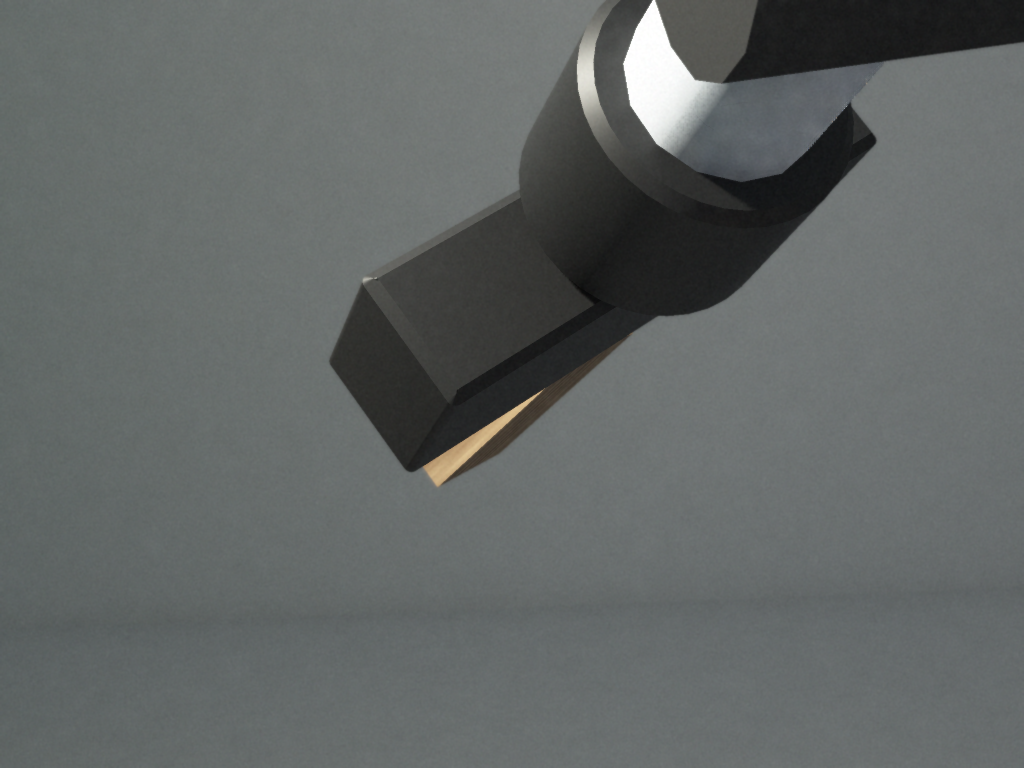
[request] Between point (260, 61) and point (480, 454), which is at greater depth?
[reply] point (260, 61)
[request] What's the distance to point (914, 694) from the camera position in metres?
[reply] 2.77
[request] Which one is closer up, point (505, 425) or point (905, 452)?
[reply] point (505, 425)
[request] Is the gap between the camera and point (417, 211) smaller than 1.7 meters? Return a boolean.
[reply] False
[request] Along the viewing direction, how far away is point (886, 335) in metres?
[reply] 3.06
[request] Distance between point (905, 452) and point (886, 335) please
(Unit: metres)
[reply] 0.25
